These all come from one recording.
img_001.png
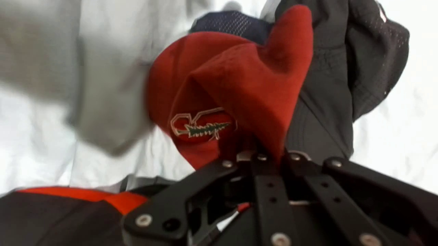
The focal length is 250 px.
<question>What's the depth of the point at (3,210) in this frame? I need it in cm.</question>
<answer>I'd say 26.8 centimeters.</answer>
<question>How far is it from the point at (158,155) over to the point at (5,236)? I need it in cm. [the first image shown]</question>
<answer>The distance is about 16.9 centimeters.</answer>
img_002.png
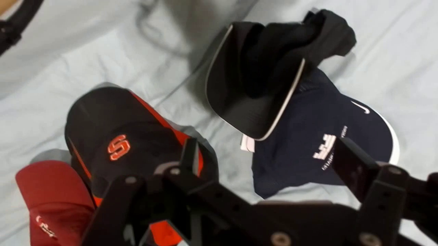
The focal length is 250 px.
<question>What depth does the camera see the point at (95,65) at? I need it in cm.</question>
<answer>Maybe 42.2 centimeters.</answer>
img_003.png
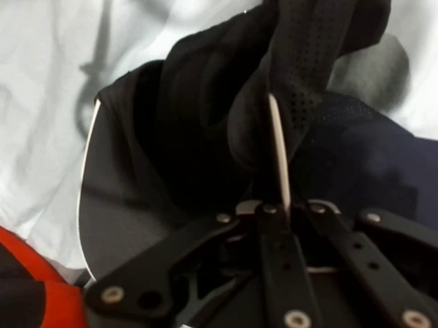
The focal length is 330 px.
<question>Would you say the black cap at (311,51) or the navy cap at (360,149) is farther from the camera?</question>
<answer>The navy cap is further away.</answer>
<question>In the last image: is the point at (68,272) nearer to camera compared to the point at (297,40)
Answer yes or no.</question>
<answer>no</answer>
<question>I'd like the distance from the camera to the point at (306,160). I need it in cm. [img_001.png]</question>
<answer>12.6 centimeters, roughly.</answer>
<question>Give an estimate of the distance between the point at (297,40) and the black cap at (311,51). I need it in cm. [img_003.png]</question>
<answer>About 0.7 centimeters apart.</answer>
